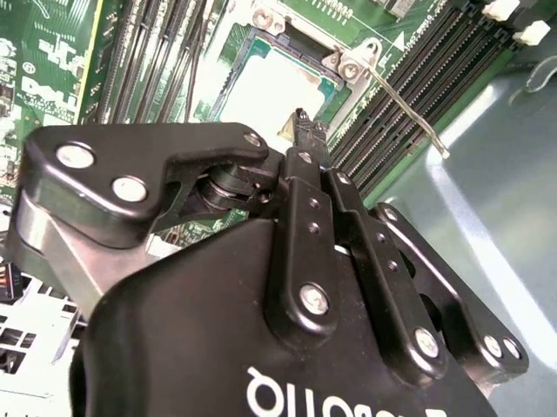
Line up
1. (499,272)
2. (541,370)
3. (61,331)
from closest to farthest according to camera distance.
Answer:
1. (541,370)
2. (499,272)
3. (61,331)

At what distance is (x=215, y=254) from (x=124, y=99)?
131 mm

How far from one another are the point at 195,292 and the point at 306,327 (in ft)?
0.071

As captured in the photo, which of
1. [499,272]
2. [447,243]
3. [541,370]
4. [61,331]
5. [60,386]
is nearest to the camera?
[541,370]

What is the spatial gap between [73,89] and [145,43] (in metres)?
0.048

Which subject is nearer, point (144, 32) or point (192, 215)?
point (192, 215)

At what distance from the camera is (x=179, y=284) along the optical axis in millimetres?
65

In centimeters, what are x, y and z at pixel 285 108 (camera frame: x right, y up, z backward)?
(0.4, 4.9, -17.1)

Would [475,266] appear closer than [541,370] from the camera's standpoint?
No

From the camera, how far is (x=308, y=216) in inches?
3.69

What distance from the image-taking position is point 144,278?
6.3cm

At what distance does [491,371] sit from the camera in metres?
0.088

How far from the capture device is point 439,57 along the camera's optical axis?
162mm

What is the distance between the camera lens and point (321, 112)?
17.9cm

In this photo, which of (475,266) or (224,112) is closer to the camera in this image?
(475,266)

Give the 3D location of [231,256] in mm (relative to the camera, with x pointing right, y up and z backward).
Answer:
(-10, -11, -77)

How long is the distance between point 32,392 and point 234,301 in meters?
0.234

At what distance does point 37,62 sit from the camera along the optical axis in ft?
0.531

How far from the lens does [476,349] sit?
0.294 ft

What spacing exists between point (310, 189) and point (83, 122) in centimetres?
11.5

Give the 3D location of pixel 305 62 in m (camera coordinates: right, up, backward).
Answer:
(0.013, 0.068, -0.160)

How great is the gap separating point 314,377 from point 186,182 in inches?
2.54

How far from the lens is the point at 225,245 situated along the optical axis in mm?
79
